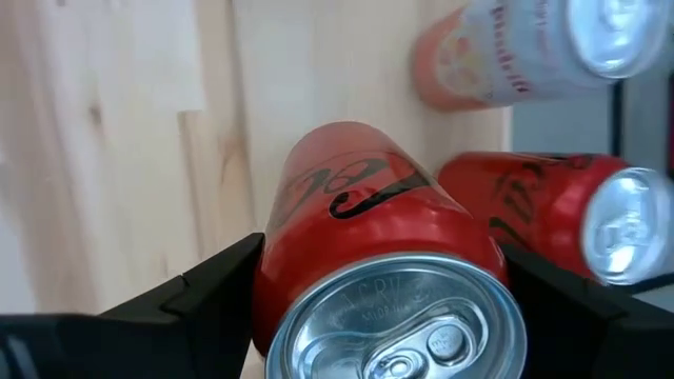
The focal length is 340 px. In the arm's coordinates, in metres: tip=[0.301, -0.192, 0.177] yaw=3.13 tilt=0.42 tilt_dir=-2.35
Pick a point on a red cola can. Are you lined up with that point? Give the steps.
Red cola can: pixel (358, 212)
Where the gripper would land: (374, 249)
Gap right in the picture ≈ -0.017 m
Gap up in the picture ≈ 0.016 m
Picture right, in the arm's axes = (cos(yaw), sin(yaw)) = (cos(3.13), sin(3.13)) = (-1.000, 0.012)
Picture up, in the arm's axes = (-sin(yaw), cos(yaw)) = (-0.012, -1.000)
Move = gap right × picture right + gap up × picture up = -0.017 × (-1.000, 0.012) + 0.016 × (-0.012, -1.000) = (0.017, -0.016) m
Goal = tip + move = (0.301, -0.192) + (0.017, -0.016) = (0.318, -0.208) m
Length of the move = √(0.017² + (-0.016)²) = 0.023 m
Lined up (within 0.02 m)? 0.023 ≥ 0.02, so no
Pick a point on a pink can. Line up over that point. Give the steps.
Pink can: pixel (495, 53)
Where the gripper would land: (374, 249)
Gap right in the picture ≈ 0.078 m
Gap up in the picture ≈ 0.082 m
Picture right, in the arm's axes = (cos(yaw), sin(yaw)) = (cos(3.13), sin(3.13)) = (-1.000, 0.012)
Picture up, in the arm's axes = (-sin(yaw), cos(yaw)) = (-0.012, -1.000)
Move = gap right × picture right + gap up × picture up = 0.078 × (-1.000, 0.012) + 0.082 × (-0.012, -1.000) = (-0.079, -0.081) m
Goal = tip + move = (0.301, -0.192) + (-0.079, -0.081) = (0.222, -0.273) m
Length of the move = √((-0.079)² + (-0.081)²) = 0.113 m
Already lined up (within 0.02 m)? 0.113 ≥ 0.02, so no
